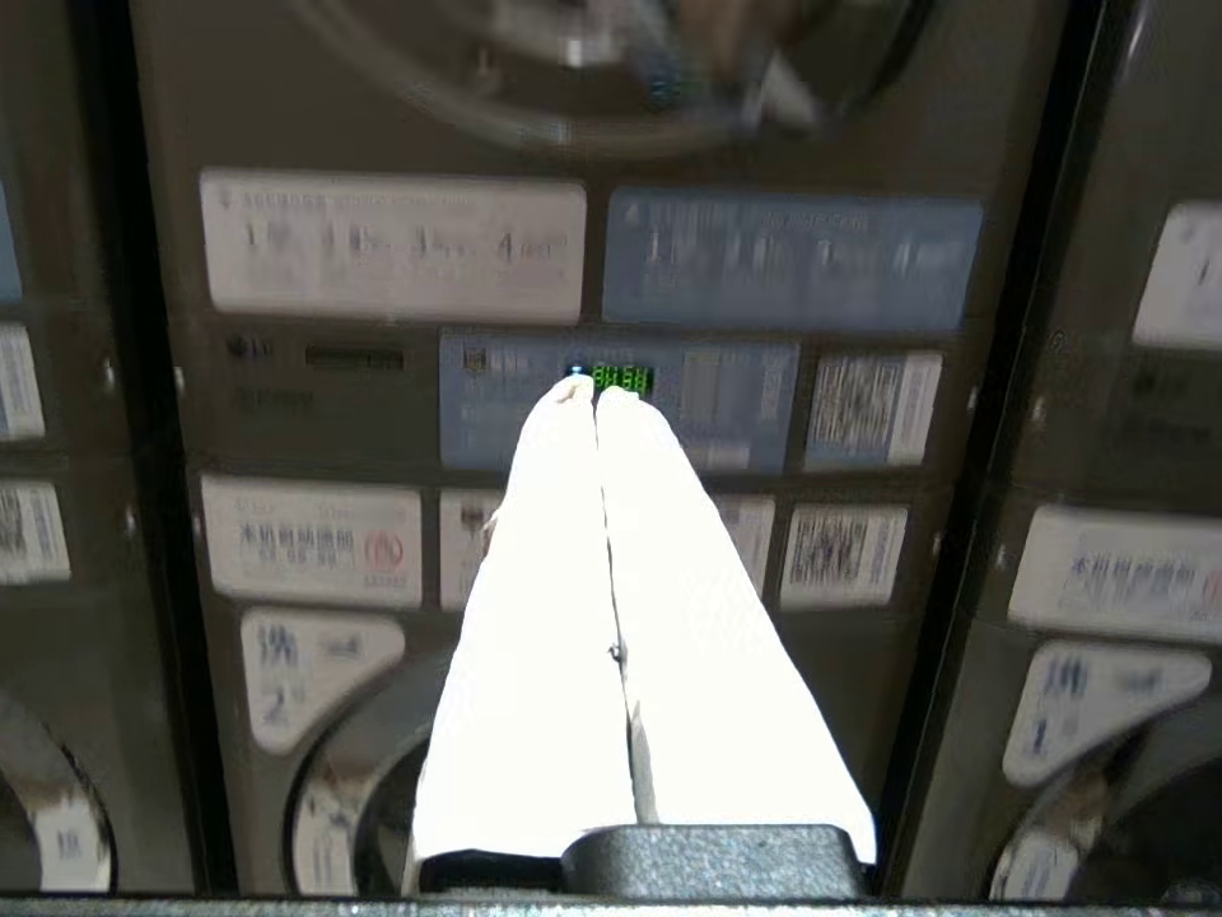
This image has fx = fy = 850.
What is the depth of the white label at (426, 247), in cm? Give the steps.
Actual size ≈ 28.0 cm
Opposite edges: (205, 239), (583, 254)
Size in the image = √((583 - 205)² + (254 - 239)²) = 378 px
Distance from the camera = focal length · actual size / size in the image = 850 · 28.0 / 378 = 63.0 cm
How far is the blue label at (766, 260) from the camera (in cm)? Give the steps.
Actual size ≈ 28.0 cm
Opposite edges: (606, 255), (970, 268)
Size in the image = √((970 - 606)² + (268 - 255)²) = 364 px
Distance from the camera = focal length · actual size / size in the image = 850 · 28.0 / 364 = 65.4 cm
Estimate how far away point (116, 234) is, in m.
0.669
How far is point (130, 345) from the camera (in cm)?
70.6
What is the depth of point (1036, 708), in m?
0.762
